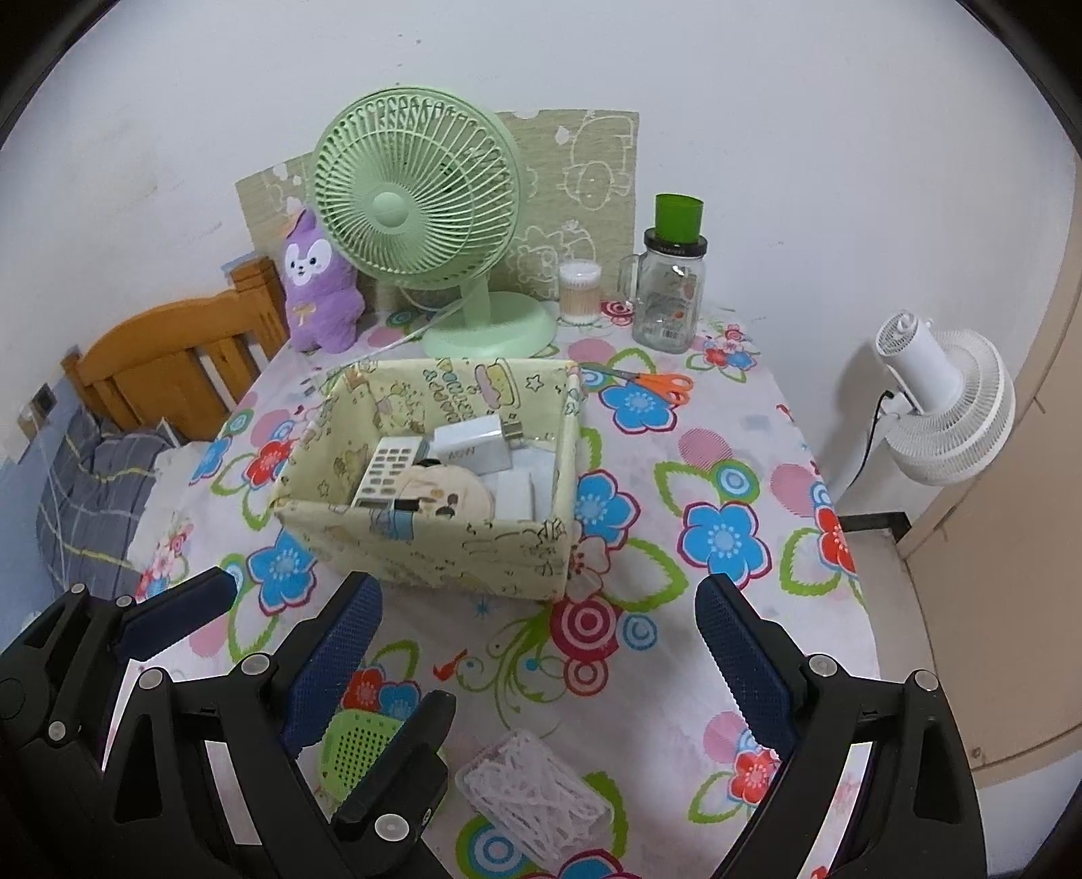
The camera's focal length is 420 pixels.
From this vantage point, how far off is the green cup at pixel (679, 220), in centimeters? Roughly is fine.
36 cm.
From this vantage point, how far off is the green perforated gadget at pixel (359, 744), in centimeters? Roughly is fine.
21 cm.
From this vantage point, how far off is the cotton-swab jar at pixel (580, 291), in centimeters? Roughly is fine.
49 cm.
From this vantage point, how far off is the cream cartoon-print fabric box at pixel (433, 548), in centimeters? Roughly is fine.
23 cm.
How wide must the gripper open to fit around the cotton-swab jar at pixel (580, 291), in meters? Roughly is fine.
0.05 m.
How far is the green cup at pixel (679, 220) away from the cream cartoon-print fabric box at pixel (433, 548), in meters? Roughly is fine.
0.39 m.
